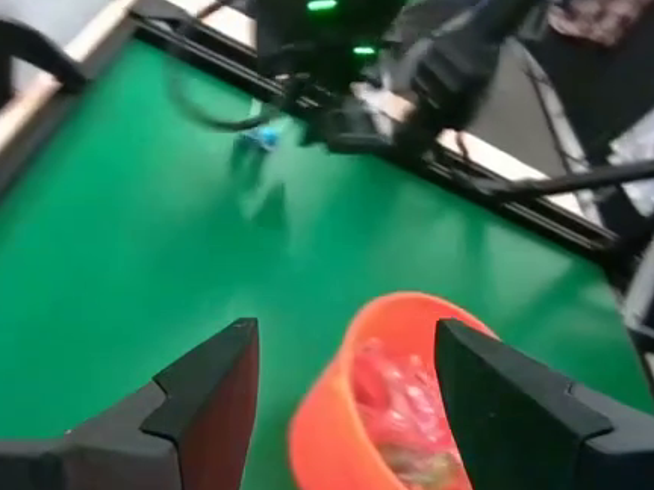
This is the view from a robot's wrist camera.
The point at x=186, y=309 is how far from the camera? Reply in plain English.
The camera is separated from the point at x=186, y=309 by 381 millimeters.
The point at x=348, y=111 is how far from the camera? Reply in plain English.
The camera is separated from the point at x=348, y=111 by 421 millimeters.
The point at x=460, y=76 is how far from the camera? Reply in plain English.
The camera is separated from the point at x=460, y=76 by 539 millimeters.
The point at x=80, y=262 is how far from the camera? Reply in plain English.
The camera is separated from the point at x=80, y=262 by 362 millimeters.
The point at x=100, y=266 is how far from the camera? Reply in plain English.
The camera is separated from the point at x=100, y=266 by 368 millimeters.
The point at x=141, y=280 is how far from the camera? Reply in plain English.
The camera is separated from the point at x=141, y=280 by 377 millimeters.
